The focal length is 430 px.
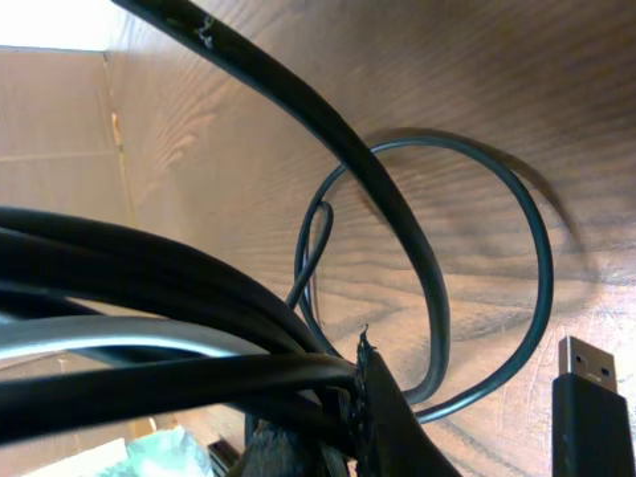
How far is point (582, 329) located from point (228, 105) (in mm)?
323

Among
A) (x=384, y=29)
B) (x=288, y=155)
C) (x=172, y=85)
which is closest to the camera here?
(x=384, y=29)

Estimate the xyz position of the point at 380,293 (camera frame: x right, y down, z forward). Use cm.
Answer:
(3.5, 3.0, 23.8)

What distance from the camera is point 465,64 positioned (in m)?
0.167

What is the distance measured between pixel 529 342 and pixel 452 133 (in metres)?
0.088

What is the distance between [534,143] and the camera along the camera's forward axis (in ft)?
0.489

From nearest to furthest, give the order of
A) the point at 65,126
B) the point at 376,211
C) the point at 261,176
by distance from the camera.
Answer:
the point at 376,211 < the point at 261,176 < the point at 65,126

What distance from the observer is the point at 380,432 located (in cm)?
6.3

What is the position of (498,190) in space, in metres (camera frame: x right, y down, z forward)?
(0.070, -0.019, 0.164)

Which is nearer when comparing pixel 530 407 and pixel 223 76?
pixel 530 407

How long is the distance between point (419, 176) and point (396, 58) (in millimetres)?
56

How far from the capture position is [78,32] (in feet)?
2.762

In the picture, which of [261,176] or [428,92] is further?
[261,176]

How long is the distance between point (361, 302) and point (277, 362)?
0.607 ft

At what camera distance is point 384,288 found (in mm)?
234

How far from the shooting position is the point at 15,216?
66 mm

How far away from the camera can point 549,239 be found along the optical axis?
0.494ft

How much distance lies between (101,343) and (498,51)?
6.20 inches

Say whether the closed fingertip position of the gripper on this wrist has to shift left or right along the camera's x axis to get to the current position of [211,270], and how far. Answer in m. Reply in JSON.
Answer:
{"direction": "left", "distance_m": 0.021}

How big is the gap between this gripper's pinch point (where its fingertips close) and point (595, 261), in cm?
10.3

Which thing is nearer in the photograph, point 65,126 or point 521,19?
point 521,19

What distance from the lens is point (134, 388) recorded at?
0.058 meters

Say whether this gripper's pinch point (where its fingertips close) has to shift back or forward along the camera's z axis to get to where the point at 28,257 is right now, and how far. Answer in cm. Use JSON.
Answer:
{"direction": "back", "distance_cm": 3.3}

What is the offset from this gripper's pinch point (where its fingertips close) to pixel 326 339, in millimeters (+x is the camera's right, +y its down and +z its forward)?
(5, 35, 201)

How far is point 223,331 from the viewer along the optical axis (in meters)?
0.082

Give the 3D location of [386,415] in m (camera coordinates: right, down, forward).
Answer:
(0.011, 0.028, 0.067)
